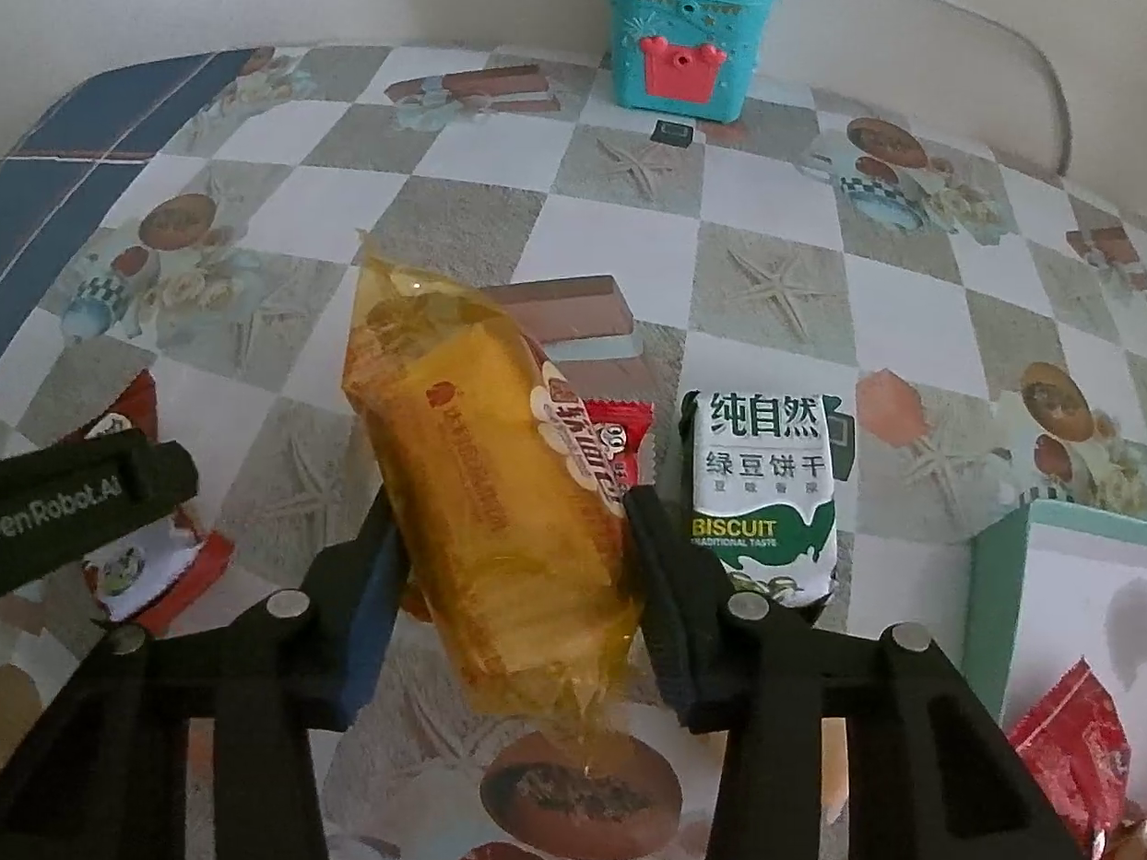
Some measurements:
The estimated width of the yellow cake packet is 4.3 cm.
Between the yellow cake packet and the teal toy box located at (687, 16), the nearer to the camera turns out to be the yellow cake packet.
